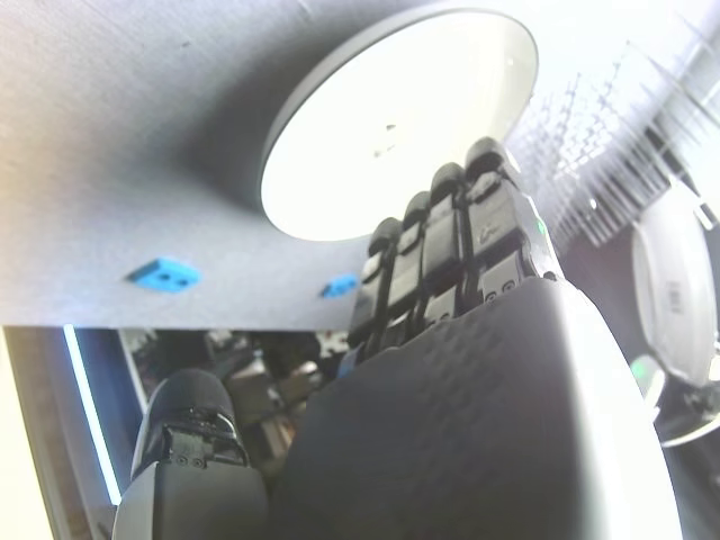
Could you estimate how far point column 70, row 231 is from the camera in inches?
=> Somewhere near 7.8 inches.
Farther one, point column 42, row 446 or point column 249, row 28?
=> Probably point column 42, row 446.
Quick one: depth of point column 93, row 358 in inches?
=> Somewhere near 19.5 inches.
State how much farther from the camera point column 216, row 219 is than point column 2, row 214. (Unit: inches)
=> Point column 216, row 219 is 3.4 inches farther back.
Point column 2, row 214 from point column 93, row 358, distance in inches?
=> About 16.3 inches.
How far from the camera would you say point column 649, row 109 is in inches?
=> Maybe 17.7 inches.
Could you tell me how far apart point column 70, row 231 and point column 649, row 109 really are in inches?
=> About 23.0 inches, straight-line.
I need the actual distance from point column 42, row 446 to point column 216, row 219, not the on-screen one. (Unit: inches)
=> approx 14.3 inches
